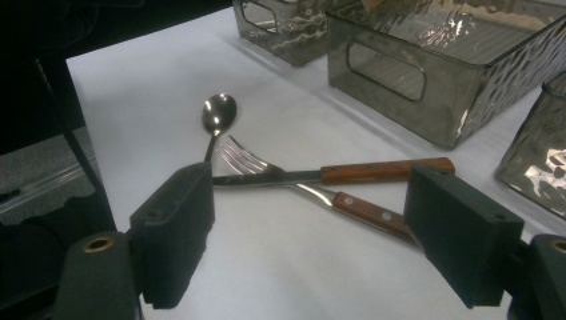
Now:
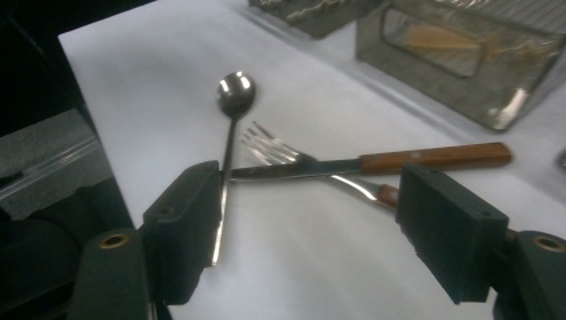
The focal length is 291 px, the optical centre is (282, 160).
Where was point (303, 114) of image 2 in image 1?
[277, 131]
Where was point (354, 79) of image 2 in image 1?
[326, 102]
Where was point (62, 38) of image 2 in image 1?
[69, 61]
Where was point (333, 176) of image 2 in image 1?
[297, 185]
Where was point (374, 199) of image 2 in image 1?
[330, 205]
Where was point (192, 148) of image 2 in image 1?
[175, 159]
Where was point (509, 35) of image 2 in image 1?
[442, 65]
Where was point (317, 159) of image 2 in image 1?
[283, 170]
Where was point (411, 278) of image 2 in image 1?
[357, 274]
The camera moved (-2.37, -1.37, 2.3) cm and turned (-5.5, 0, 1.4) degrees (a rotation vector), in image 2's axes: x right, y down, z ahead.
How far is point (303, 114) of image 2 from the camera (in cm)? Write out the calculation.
Same point in image 1: (277, 131)
Lens distortion: small
With the camera's turn undone = (277, 131) rotated by (5.5, 0, -1.4) degrees = (276, 103)
Shift in x = 276 - 303 = -27 px
Pixels from centre = 276 - 282 = -6 px
Depth = (focal length * move right - pixels from centre * move ahead) / shift = (291 * (-2.37) - (-6) * 2.3) / (-27) = (-689.67 - (-13.8)) / (-27) = -675.87 / (-27) = 25.0 cm
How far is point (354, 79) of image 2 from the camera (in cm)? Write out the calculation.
Same point in image 1: (326, 102)
Lens distortion: small
With the camera's turn undone = (326, 102) rotated by (5.5, 0, -1.4) degrees = (325, 71)
Shift in x = 325 - 354 = -29 px
Pixels from centre = 325 - 282 = 43 px
Depth = (focal length * move right - pixels from centre * move ahead) / shift = (291 * (-2.37) - 43 * 2.3) / (-29) = (-689.67 - 98.9) / (-29) = -788.57 / (-29) = 27.2 cm
